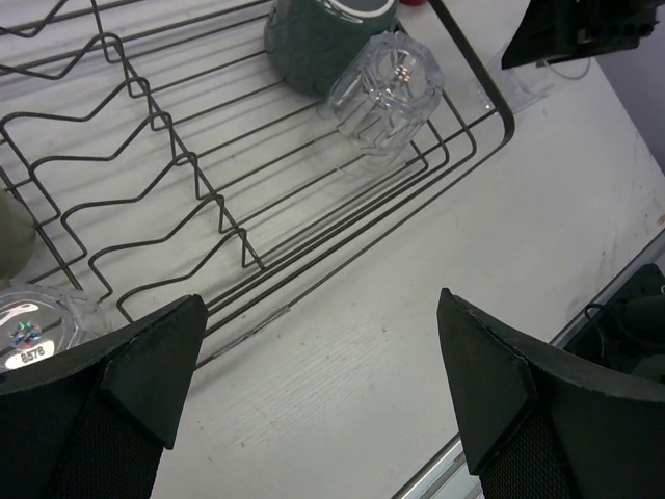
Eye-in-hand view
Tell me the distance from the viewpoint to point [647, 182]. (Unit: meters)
It's roughly 0.56 m from the lens.

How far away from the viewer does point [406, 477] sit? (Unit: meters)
0.33 m, roughly.

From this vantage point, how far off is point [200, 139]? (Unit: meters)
I'd say 0.33 m.

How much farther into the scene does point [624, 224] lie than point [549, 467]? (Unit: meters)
Point [624, 224] is farther by 0.45 m.

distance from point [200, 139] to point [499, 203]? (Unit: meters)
Straight line: 0.31 m.

